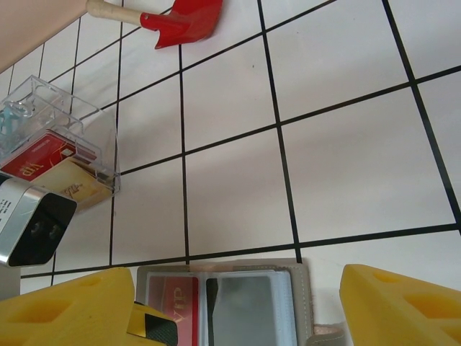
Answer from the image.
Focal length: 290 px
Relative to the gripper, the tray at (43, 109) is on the left.
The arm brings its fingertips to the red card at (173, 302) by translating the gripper 50 mm to the left, 128 mm down and 97 mm forward.
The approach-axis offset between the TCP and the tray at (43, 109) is 227 mm.
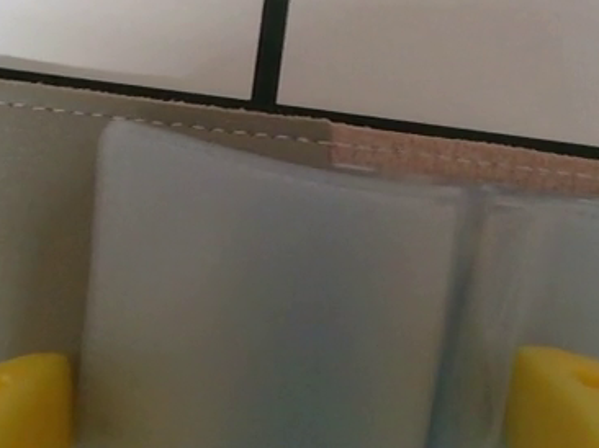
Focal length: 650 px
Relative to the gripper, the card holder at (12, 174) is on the left.
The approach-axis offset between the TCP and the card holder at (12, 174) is 15 mm.
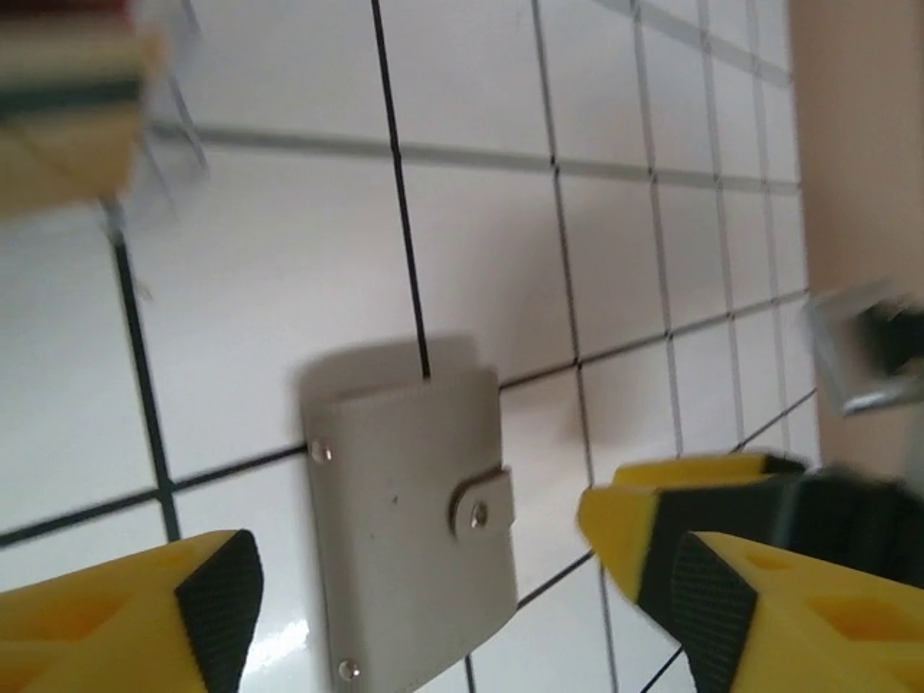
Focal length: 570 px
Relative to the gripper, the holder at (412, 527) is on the left.
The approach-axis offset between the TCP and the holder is 79 mm.
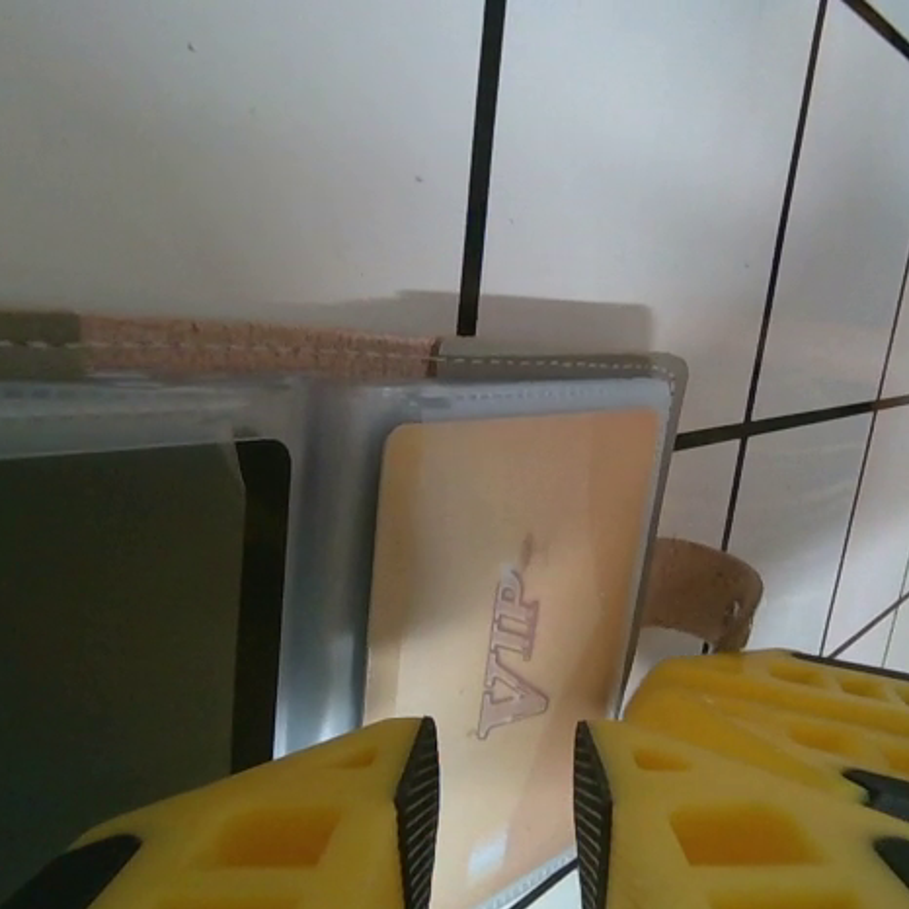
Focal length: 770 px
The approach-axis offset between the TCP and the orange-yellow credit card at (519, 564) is 28 mm.
